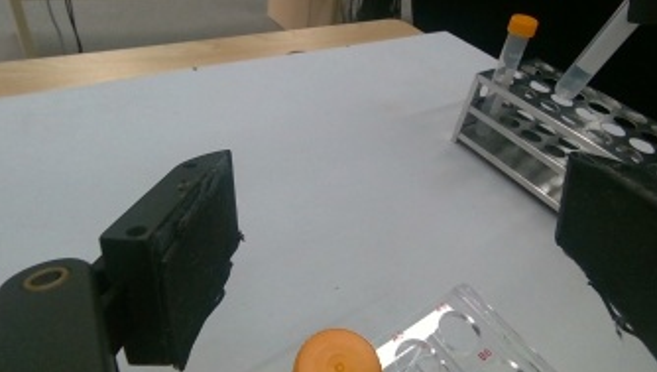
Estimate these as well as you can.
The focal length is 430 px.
The distance between the lens and the spot at pixel (x=321, y=152) is 14.4 inches.
The depth of the spot at pixel (x=38, y=195) is 11.2 inches.
Relative to the camera, the spot at pixel (x=553, y=24) sits at a depth of 42.7 inches.
The spot at pixel (x=187, y=111) appears at a camera distance of 14.9 inches.
